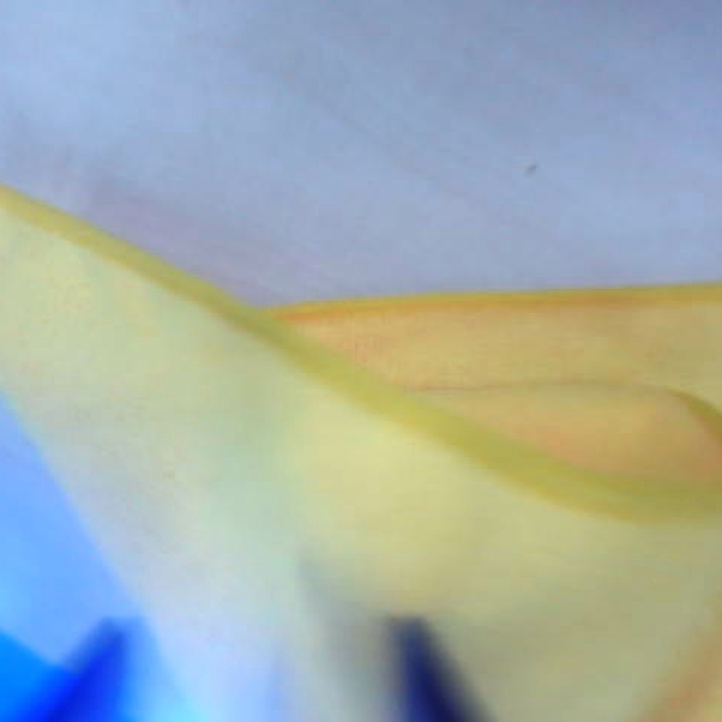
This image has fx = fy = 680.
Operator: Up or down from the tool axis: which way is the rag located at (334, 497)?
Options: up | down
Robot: down
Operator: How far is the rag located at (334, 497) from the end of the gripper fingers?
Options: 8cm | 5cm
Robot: 8cm
